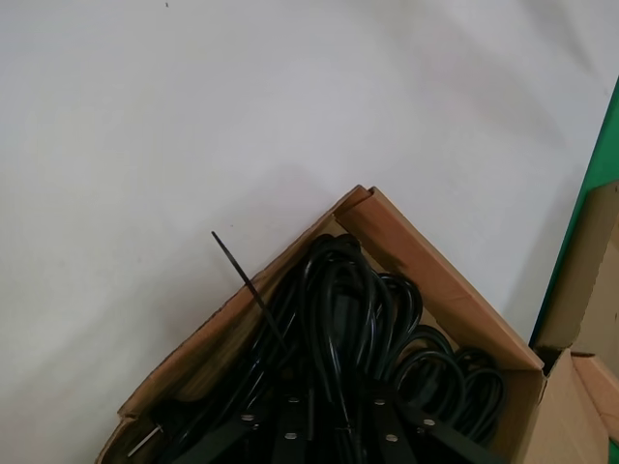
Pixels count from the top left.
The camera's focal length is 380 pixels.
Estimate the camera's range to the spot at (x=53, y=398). 7.5 inches
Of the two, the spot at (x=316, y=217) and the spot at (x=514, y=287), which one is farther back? the spot at (x=514, y=287)
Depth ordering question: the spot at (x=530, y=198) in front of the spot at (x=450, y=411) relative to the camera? no
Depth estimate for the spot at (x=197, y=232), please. 9.5 inches
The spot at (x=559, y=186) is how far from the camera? 16.6 inches
